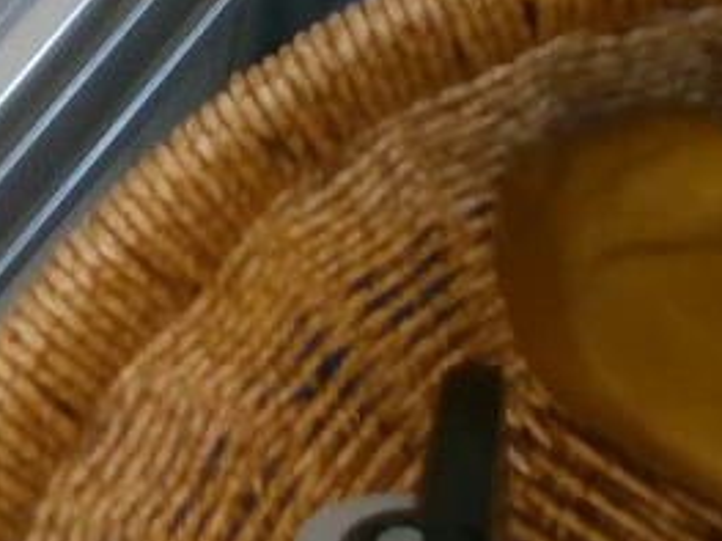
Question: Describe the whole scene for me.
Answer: A blurry close-up looks down into a tan-brown woven wicker basket with a thick wrapped rim. A smooth yellow-brown rounded object sits at the right, and a dark gripper finger with a grey round part pokes in from the bottom. Grey metallic-looking rails show in the top left corner.

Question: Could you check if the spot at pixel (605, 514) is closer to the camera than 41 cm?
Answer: Yes.

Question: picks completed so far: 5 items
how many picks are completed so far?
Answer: 5 items have been picked so far.

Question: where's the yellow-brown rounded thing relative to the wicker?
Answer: The yellow-brown rounded thing is in the woven wicker basket.

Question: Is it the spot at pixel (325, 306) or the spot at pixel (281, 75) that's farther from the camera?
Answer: The spot at pixel (325, 306).

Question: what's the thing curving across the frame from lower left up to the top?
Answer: Thick woven rim

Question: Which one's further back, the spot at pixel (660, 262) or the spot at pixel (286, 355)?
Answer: The spot at pixel (286, 355).

